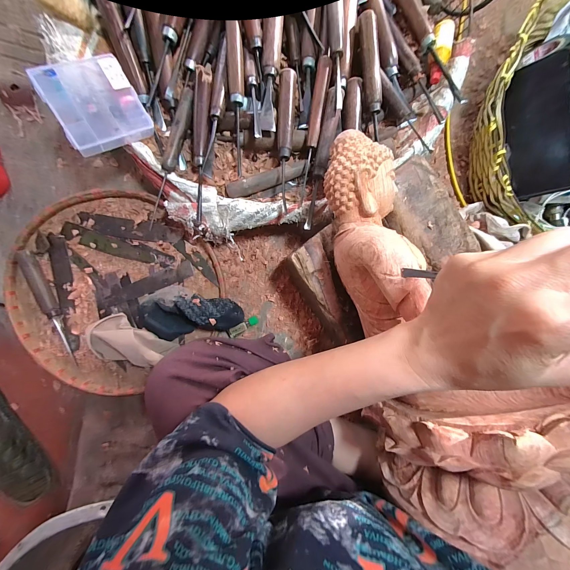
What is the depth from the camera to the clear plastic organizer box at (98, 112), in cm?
27.9
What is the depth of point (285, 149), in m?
0.30
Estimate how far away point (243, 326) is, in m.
0.38
